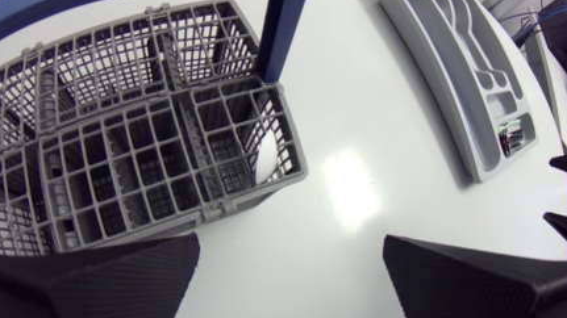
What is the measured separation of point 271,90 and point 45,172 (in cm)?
14.8

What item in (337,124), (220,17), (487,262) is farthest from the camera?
(337,124)

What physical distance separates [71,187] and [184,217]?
0.069m

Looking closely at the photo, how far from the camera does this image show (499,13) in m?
0.619

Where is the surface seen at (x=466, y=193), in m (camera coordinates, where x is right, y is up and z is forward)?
(0.262, -0.049, 0.368)

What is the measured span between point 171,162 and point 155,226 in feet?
0.170

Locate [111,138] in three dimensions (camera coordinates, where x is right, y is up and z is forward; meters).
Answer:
(-0.101, 0.012, 0.153)

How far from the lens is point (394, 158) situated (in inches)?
13.62

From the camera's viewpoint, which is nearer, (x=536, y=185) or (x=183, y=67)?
(x=183, y=67)

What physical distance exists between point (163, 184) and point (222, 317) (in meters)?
0.159

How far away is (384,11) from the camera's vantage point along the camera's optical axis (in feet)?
1.438

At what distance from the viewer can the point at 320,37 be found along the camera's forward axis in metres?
0.372

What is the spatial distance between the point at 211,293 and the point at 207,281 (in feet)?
0.038

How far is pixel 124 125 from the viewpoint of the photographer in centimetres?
15.1

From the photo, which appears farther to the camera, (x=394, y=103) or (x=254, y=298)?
(x=394, y=103)

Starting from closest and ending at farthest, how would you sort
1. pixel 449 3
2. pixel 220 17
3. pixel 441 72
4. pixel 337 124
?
pixel 220 17, pixel 337 124, pixel 441 72, pixel 449 3

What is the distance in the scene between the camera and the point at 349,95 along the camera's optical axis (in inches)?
13.97

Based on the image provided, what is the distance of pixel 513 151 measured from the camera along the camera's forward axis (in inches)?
16.10

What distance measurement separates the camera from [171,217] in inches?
5.68

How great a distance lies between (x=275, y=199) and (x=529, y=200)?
497 mm

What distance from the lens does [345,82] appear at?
36.0 cm

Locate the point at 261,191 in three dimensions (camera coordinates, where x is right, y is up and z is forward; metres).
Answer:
(-0.012, -0.018, 0.163)
